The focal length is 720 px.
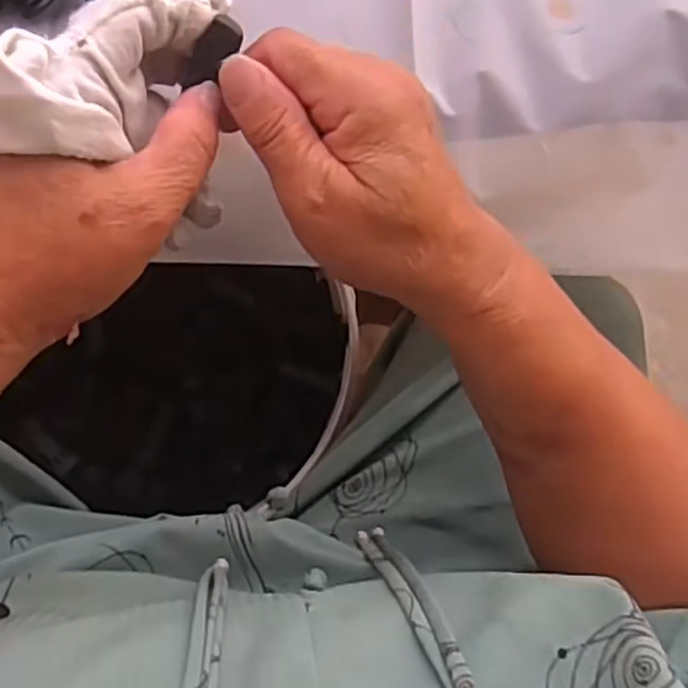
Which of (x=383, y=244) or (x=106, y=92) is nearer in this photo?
(x=106, y=92)

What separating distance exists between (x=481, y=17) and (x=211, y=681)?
30.7 centimetres

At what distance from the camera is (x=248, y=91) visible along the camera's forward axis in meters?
0.22

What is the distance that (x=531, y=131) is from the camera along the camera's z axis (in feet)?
1.14

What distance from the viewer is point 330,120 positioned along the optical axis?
22.7cm

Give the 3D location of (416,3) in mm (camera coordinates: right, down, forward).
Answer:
(36, -176, 343)

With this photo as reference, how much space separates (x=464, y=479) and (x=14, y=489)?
0.27m

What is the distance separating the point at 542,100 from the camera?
344 mm

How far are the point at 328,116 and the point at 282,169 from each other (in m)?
0.02

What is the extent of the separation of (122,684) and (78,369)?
0.29 meters

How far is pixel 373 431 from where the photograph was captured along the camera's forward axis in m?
0.45

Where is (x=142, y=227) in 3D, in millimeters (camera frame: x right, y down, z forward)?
(-63, -38, 213)

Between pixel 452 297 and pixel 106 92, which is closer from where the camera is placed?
pixel 106 92

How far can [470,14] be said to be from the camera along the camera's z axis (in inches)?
13.60

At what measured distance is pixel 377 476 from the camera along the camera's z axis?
439mm

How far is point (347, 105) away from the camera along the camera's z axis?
221 millimetres

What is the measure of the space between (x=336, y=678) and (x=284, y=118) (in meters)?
0.17

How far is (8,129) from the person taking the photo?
189 millimetres

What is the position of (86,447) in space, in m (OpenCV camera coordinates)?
(-0.176, 0.063, 0.485)

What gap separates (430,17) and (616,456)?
21.8 cm
